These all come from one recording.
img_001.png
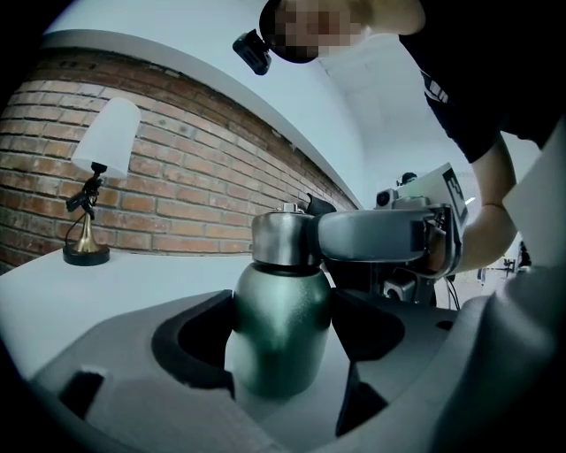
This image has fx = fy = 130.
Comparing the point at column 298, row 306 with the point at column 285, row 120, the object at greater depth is the point at column 285, row 120.
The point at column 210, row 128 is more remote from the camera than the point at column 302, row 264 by thirty-four centimetres.
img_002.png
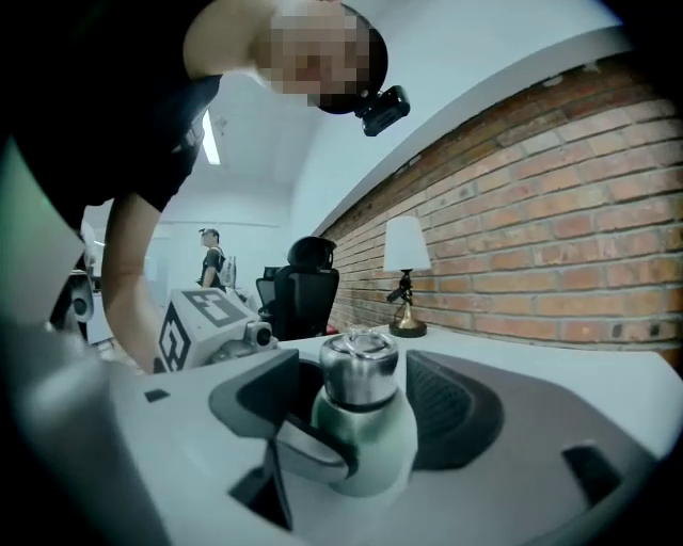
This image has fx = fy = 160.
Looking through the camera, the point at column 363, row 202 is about ninety-seven centimetres away.
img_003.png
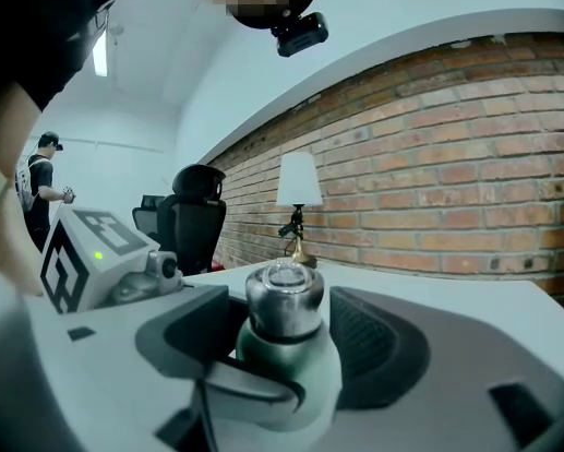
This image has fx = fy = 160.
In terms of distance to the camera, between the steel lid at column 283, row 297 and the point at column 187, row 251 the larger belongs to the point at column 187, row 251.
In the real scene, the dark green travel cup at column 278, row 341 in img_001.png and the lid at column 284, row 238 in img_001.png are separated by seven centimetres, point to point.
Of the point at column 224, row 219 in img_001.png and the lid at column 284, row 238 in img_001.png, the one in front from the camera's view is the lid at column 284, row 238 in img_001.png.
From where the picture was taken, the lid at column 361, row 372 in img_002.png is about nine centimetres away.
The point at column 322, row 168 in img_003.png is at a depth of sixty centimetres.
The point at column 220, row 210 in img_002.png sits two hundred eighty-four centimetres from the camera.
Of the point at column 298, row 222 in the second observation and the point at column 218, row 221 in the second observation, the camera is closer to the point at column 298, row 222 in the second observation.
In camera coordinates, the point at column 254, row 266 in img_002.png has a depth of three hundred six centimetres.
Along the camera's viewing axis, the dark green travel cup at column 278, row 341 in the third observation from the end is seven centimetres out.
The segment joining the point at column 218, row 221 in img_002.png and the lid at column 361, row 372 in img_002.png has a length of three hundred ninety-four centimetres.
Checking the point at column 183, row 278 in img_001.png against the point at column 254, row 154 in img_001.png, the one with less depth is the point at column 183, row 278 in img_001.png.
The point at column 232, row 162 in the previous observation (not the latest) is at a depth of two hundred fifty-three centimetres.
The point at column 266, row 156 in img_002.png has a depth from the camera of two hundred fifty-four centimetres.
